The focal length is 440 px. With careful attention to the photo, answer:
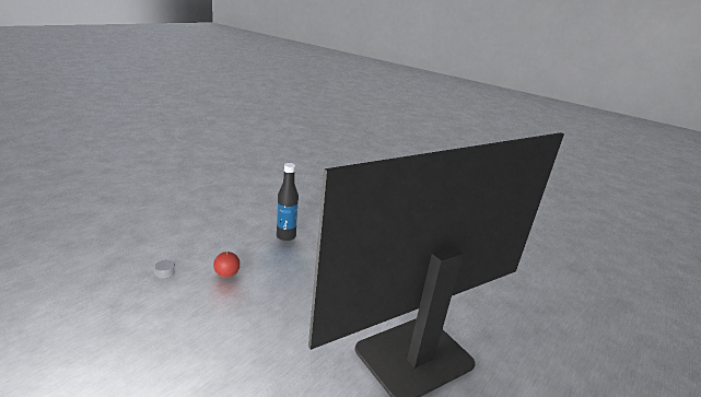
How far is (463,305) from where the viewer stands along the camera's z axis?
1.12m

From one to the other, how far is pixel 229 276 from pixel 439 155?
64.9 cm

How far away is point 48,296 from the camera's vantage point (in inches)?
38.30

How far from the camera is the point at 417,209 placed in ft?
2.38

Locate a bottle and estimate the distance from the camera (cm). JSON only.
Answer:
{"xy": [288, 206], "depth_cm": 123.9}

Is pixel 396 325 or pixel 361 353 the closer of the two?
pixel 361 353

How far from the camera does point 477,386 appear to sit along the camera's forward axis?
0.90 metres

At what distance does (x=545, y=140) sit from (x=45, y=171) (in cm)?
160.0

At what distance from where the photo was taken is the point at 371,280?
743 millimetres

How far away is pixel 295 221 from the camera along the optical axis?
4.207 feet

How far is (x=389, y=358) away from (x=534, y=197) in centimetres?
44.8

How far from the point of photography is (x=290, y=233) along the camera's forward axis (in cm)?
128.5

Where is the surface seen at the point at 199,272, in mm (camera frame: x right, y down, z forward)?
(-389, 193, 1113)

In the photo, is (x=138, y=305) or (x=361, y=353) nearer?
(x=361, y=353)

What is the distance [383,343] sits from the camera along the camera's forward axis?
0.96 metres

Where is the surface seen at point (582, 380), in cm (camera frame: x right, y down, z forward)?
(49.1, 38.5, 94.6)

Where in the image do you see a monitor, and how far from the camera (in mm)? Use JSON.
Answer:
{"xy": [416, 249], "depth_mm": 774}

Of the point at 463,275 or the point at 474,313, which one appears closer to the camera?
the point at 463,275

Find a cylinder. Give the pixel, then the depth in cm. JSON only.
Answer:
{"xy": [164, 269], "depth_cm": 107.1}

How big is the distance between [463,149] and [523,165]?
0.18 m
